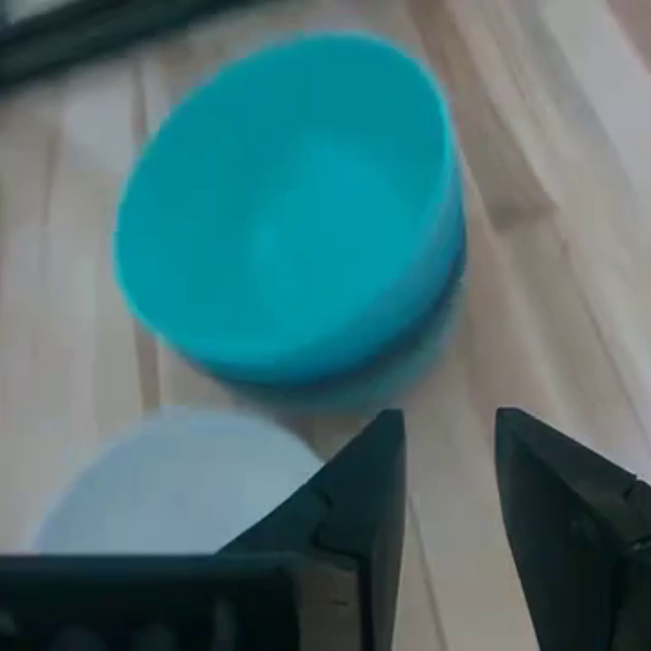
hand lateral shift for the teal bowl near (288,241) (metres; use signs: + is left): 0.06
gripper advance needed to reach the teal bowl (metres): 0.19
